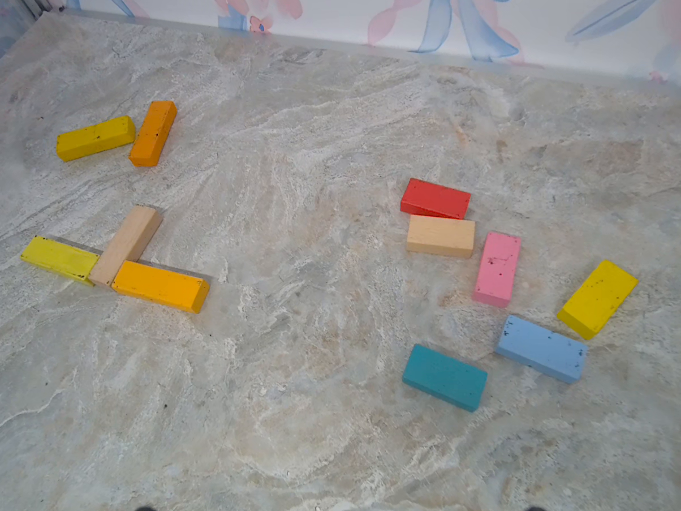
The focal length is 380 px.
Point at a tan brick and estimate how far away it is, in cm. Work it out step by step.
Location: (127, 245)
Endpoints: (102, 284), (152, 207)
Apparent span = √((152 − 102)² + (284 − 207)²) = 92 px
True span ≈ 8.8 cm
Depth = focal length × true span / apparent span = 380 × 8.8 / 92 = 36.3 cm
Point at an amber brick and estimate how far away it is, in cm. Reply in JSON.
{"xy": [160, 286], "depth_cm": 35.8}
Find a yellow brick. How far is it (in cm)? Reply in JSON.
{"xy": [60, 259], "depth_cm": 38.6}
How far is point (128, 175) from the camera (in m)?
0.443
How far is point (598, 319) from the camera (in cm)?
30.3
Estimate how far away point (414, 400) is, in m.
0.307
